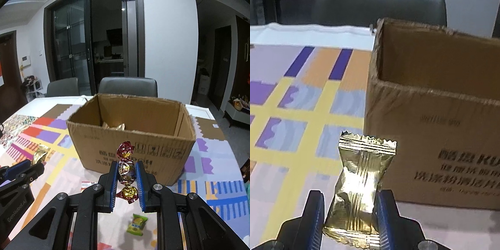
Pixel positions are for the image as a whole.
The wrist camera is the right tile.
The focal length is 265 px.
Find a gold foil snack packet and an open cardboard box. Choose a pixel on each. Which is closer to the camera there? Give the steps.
Gold foil snack packet: at (359, 189), depth: about 11.8 cm
Open cardboard box: at (473, 135), depth: about 19.8 cm
Depths: 11.8 < 19.8
Answer: gold foil snack packet
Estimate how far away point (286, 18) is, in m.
2.58
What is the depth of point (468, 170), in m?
0.23
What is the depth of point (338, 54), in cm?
54.5
